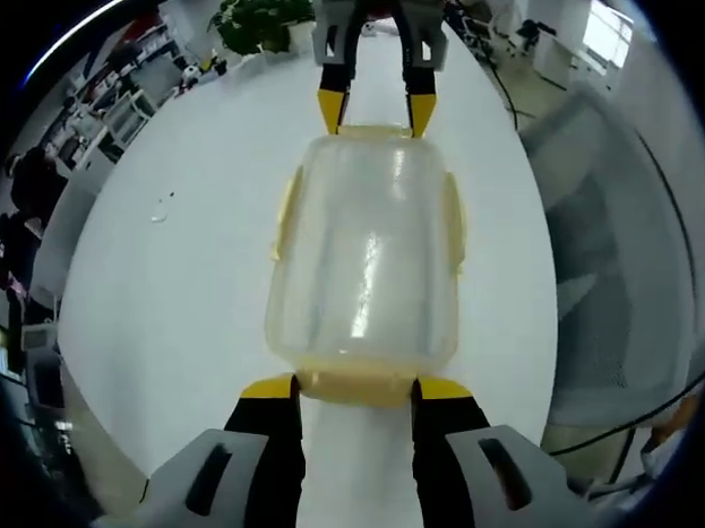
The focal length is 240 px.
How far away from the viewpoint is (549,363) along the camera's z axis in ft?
0.582

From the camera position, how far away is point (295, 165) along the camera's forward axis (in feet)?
1.004

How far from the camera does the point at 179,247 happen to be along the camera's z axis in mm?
286

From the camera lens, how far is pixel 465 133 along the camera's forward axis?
300mm

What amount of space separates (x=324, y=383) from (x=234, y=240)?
0.750 feet

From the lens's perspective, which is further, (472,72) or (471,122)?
(472,72)

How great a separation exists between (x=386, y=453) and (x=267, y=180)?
35.5 centimetres

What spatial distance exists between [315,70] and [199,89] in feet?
1.610

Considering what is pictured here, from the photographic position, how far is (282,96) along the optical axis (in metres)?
0.396

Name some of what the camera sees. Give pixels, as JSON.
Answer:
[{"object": "clear plastic food container", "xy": [367, 258]}, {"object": "mesh chair", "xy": [621, 252]}]

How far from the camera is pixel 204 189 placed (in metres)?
0.320

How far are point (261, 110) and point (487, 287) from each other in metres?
0.490

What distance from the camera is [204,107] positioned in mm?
458

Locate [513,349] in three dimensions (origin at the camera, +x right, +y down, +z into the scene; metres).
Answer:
(0.162, 0.087, 0.192)

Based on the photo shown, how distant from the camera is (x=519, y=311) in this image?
0.204 meters

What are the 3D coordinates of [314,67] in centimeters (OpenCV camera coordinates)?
(-9.8, -49.0, 44.5)

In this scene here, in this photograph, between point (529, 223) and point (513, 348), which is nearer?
point (513, 348)

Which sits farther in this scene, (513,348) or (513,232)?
(513,232)
